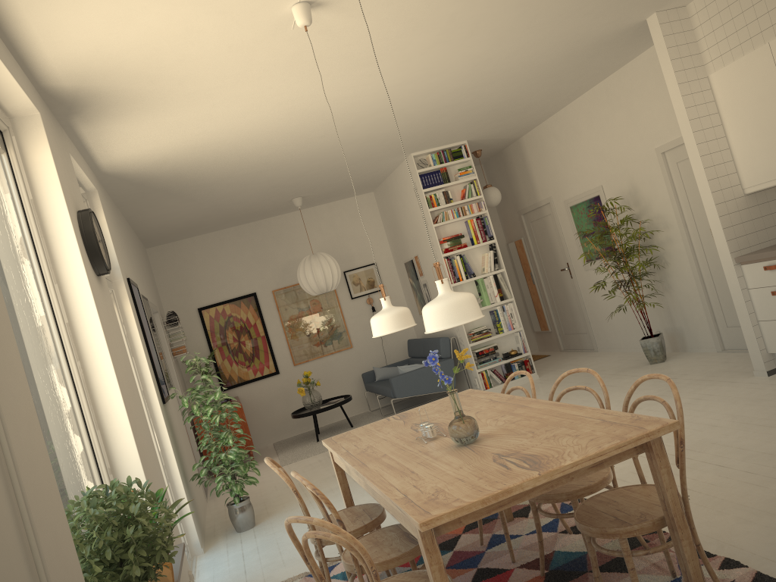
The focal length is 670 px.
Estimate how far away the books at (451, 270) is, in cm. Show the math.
Endpoints: (447, 257), (454, 283)
Actual size: about 31.3 cm
Size in pixels = sqrt((454 - 447)^2 + (283 - 257)^2) = 27 px
Depth = focal length * actual size / size in pixels = 670 * 31.3 / 27 = 776.7 cm
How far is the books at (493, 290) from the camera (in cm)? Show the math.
Endpoints: (488, 275), (498, 302)
Actual size: about 33.4 cm
Size in pixels = sqrt((498 - 488)^2 + (302 - 275)^2) = 29 px
Depth = focal length * actual size / size in pixels = 670 * 33.4 / 29 = 771.7 cm
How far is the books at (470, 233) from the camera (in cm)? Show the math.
Endpoints: (469, 219), (474, 244)
Actual size: about 30.2 cm
Size in pixels = sqrt((474 - 469)^2 + (244 - 219)^2) = 25 px
Depth = focal length * actual size / size in pixels = 670 * 30.2 / 25 = 809.4 cm
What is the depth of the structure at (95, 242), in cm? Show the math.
Endpoints: (83, 209), (104, 275)
Actual size: about 37.5 cm
Size in pixels = sqrt((104 - 83)^2 + (275 - 209)^2) = 69 px
Depth = focal length * actual size / size in pixels = 670 * 37.5 / 69 = 364.1 cm
